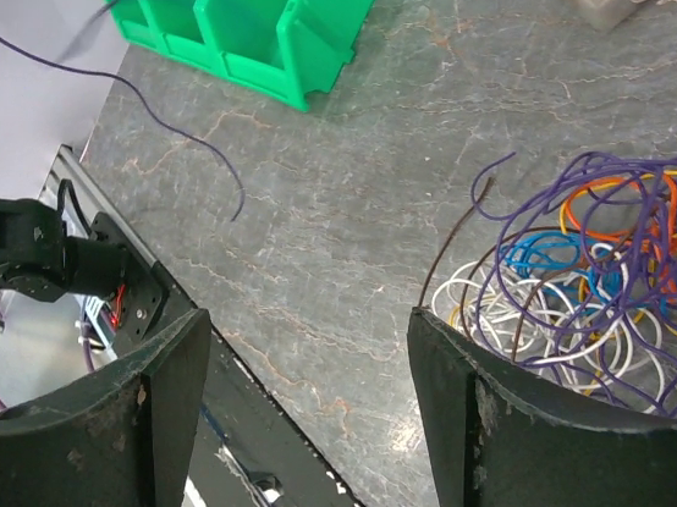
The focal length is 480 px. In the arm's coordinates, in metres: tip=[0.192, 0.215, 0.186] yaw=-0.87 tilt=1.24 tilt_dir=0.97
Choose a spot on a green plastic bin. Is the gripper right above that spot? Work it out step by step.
Green plastic bin: at (312, 23)
Where the gripper would land: (493, 352)
Gap right in the picture ≈ -0.083 m
Gap up in the picture ≈ 0.237 m
Picture right, in the arm's axes = (cos(yaw), sin(yaw)) = (cos(-0.87), sin(-0.87)) = (0.645, -0.764)
Picture up, in the arm's axes = (-sin(yaw), cos(yaw)) = (0.764, 0.645)
Move = gap right * picture right + gap up * picture up = -0.083 * (0.645, -0.764) + 0.237 * (0.764, 0.645) = (0.128, 0.216) m
Target = tip + move = (0.192, 0.215) + (0.128, 0.216) = (0.320, 0.431) m
Distance to move = sqrt(0.128^2 + 0.216^2) = 0.251 m
Lined up (within 0.02 m)? 0.251 >= 0.02, so no
